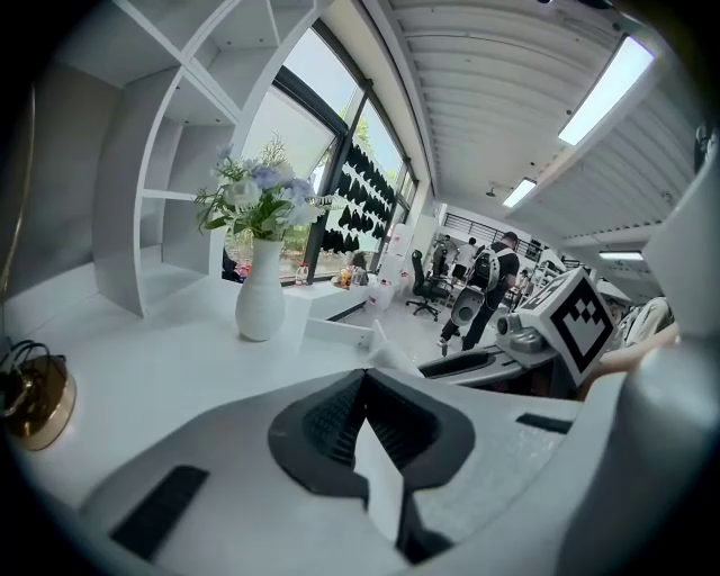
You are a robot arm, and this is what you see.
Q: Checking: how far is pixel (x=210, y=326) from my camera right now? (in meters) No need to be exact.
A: 0.3
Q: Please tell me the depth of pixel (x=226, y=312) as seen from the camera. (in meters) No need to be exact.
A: 0.4
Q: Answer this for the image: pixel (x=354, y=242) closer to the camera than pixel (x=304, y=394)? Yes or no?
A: no
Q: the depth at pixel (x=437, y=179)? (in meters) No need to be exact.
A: 3.4
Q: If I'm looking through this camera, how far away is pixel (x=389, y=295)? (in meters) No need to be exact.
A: 2.5
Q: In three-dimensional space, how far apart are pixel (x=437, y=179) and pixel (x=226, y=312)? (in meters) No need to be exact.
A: 4.6
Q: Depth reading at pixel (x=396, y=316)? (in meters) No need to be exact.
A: 2.7
